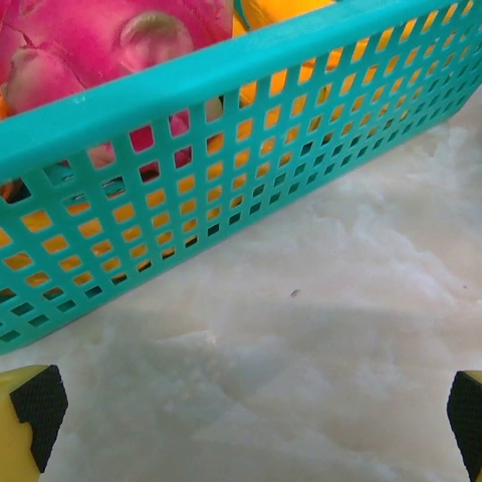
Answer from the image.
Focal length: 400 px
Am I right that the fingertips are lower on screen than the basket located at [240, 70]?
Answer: yes
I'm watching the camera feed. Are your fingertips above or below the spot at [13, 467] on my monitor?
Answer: above
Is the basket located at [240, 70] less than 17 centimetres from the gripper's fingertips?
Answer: yes
